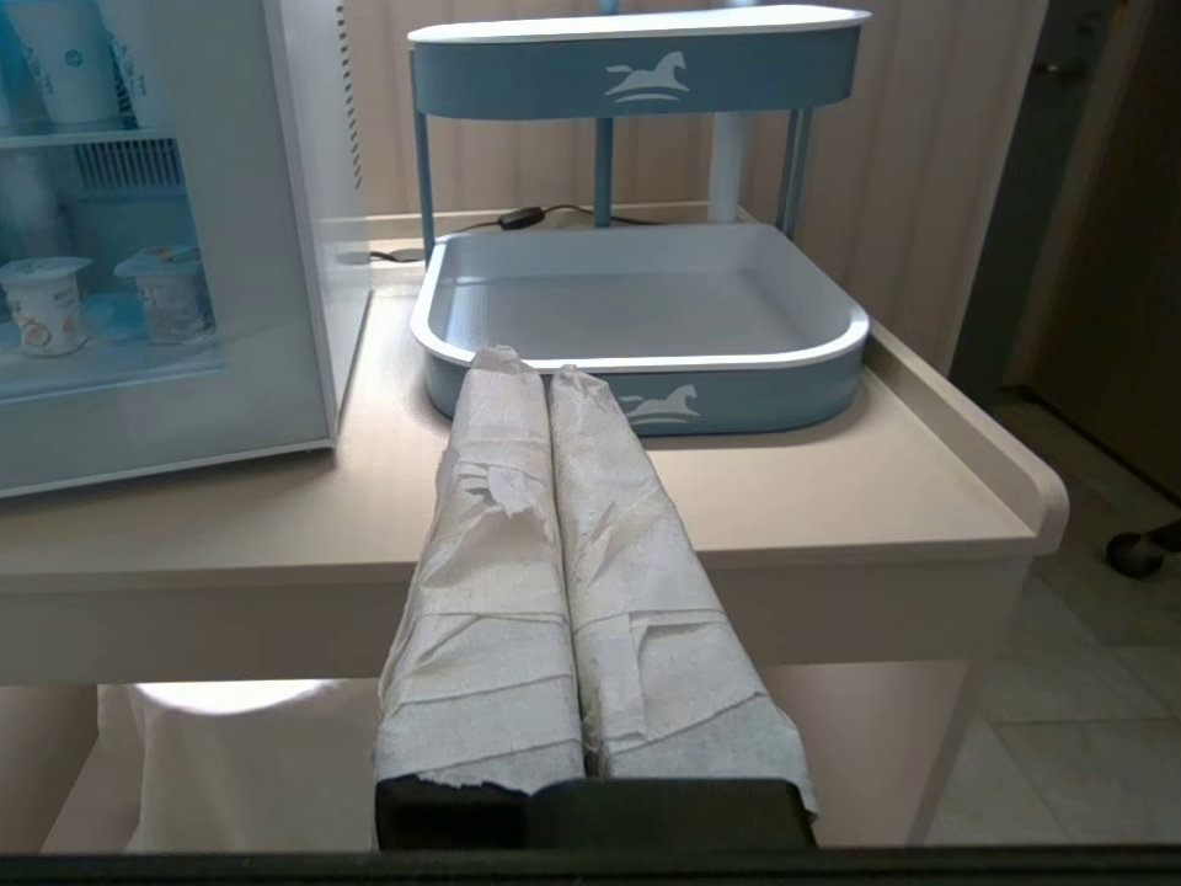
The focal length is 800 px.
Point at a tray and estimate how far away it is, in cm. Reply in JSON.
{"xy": [693, 311], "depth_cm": 75.2}
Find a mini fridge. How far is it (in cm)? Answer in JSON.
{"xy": [25, 229], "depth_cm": 64.3}
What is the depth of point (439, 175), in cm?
100.9
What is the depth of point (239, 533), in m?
0.489
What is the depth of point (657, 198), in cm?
102.8
